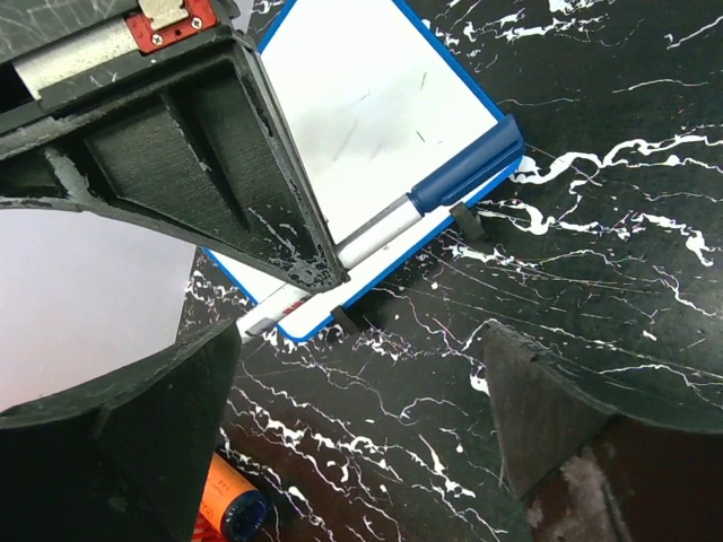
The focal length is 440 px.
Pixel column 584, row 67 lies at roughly 32.9 cm from the camera.
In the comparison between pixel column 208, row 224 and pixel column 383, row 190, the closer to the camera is pixel column 208, row 224.
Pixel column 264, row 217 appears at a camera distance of 14.3 cm.
